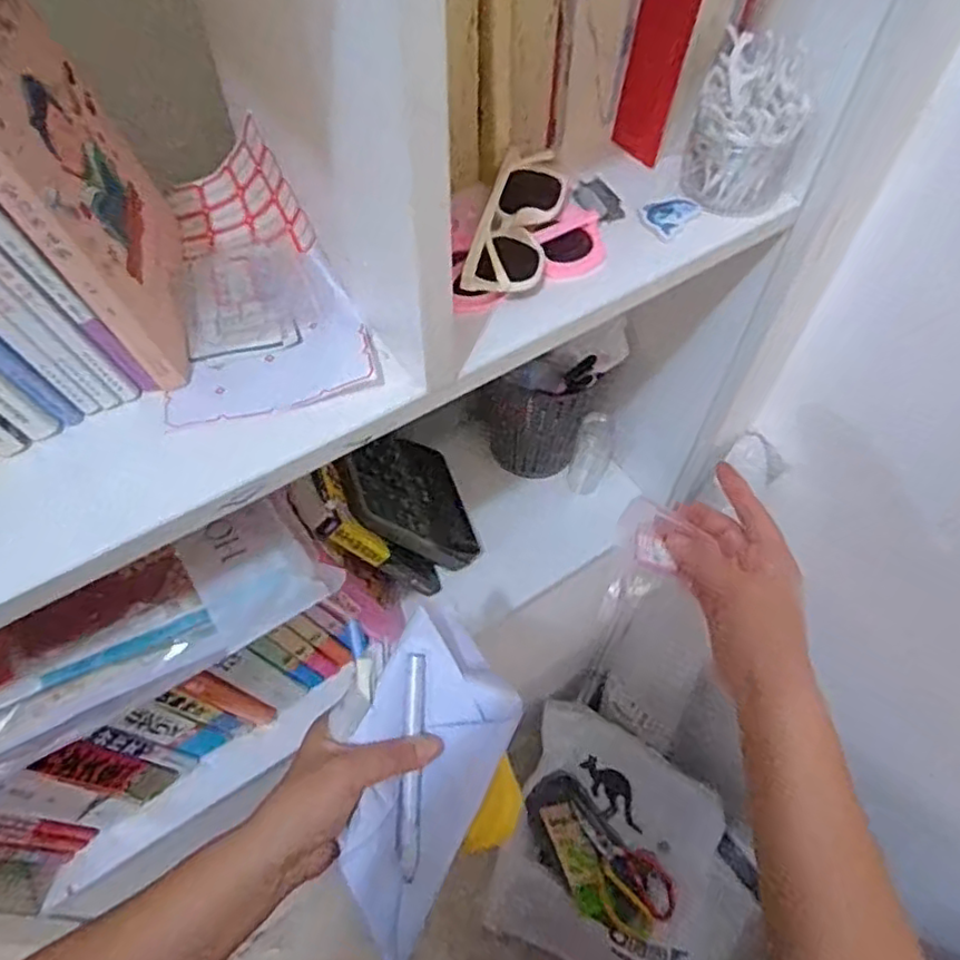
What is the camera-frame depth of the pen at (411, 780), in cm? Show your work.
Opposite edges: (415, 653), (407, 882)
Actual span across the line of sight ≈ 14.2 cm
Span in the image = √((415 − 407)² + (882 − 653)²) = 229 px
Focal length ≈ 710 px
Distance from the camera = focal length × actual span / span in the image = 710 × 14.2 / 229 = 44.0 cm
